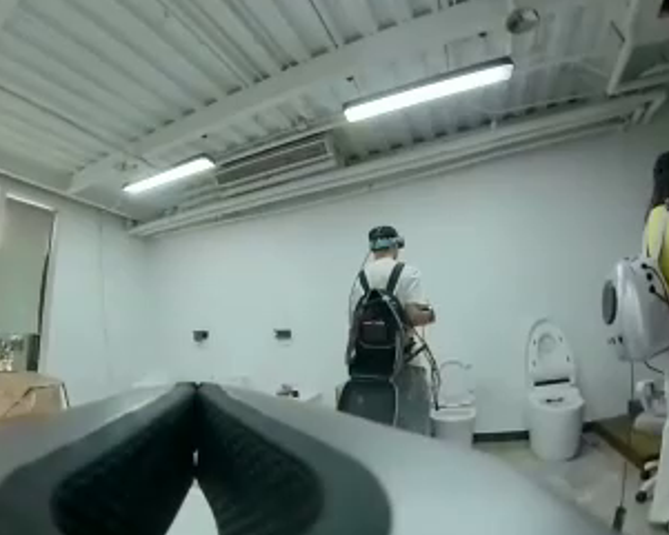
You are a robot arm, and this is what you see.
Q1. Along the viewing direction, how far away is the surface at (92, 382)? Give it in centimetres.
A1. 349.5 centimetres

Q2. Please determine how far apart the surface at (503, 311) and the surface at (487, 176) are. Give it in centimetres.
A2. 124.8 centimetres

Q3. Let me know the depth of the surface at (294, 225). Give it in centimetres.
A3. 391.7 centimetres

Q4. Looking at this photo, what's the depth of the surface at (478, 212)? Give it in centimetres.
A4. 334.3 centimetres

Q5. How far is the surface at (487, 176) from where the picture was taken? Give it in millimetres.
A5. 3351 millimetres

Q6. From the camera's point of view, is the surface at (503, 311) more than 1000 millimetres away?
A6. yes

